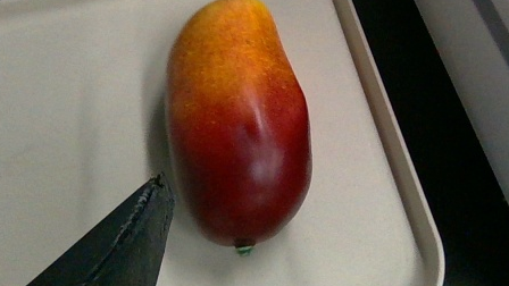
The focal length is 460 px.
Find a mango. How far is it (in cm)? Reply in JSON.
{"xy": [236, 122], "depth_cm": 17.8}
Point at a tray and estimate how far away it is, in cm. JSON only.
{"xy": [41, 108], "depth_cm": 24.0}
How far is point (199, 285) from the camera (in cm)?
19.8
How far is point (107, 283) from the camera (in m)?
0.074
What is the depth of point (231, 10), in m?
0.215
